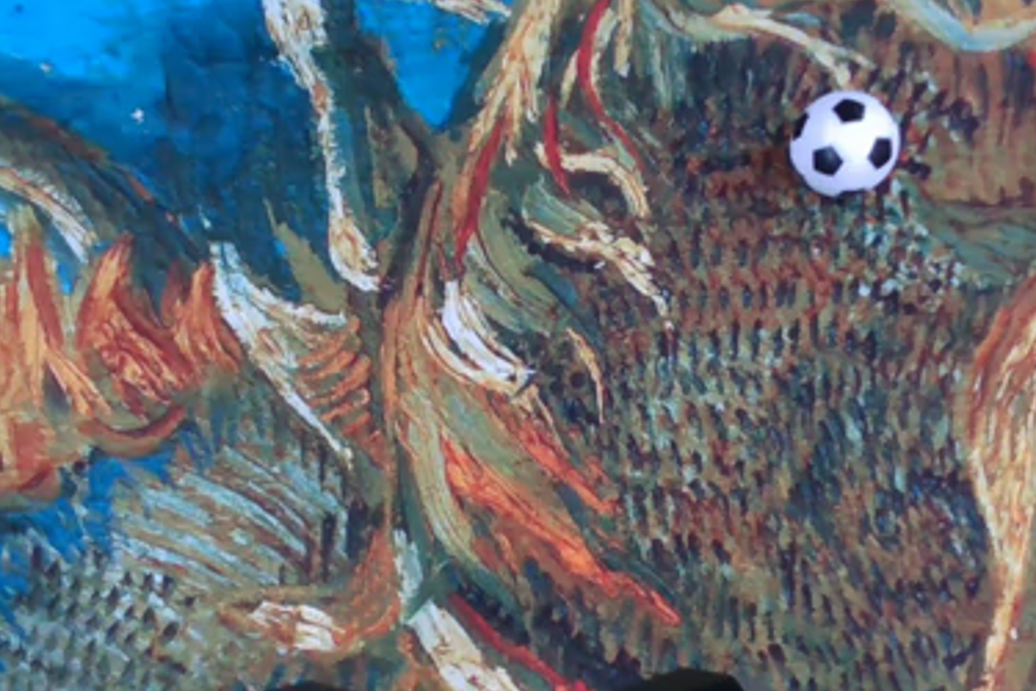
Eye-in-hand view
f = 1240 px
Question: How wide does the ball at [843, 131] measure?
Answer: Around 3.5 cm across.

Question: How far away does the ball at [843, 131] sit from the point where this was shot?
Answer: 41.9 cm or so.

